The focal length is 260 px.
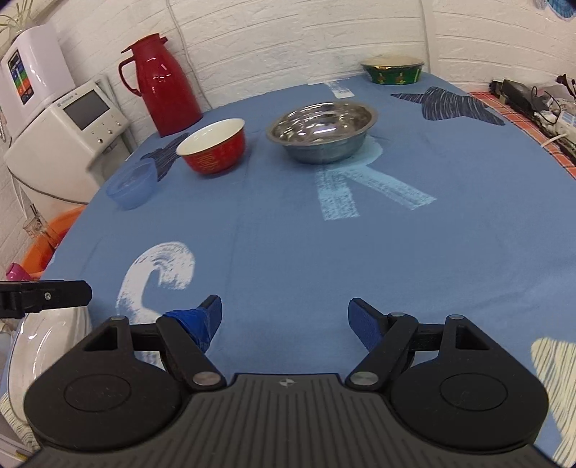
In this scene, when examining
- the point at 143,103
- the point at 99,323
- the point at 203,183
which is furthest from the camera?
the point at 143,103

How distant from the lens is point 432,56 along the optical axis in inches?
22.11

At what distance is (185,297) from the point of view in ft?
0.755

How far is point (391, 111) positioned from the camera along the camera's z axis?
40.8 cm

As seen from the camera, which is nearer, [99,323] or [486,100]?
[99,323]

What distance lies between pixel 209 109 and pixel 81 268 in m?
0.594

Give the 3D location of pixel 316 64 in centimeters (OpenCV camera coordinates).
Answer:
(7.7, -46.4, 62.8)

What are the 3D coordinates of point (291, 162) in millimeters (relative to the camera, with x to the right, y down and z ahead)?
(4, -96, 351)

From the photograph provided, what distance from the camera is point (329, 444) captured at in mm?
37

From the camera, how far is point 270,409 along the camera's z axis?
4.7cm

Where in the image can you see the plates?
(40, 342)

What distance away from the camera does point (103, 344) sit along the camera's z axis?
0.068m

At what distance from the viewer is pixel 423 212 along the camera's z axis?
230 millimetres

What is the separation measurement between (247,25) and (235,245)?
635 millimetres

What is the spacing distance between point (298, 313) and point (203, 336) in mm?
106

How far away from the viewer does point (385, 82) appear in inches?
20.70

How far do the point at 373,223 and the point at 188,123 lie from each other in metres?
0.607

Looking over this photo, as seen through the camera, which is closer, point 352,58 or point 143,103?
point 352,58
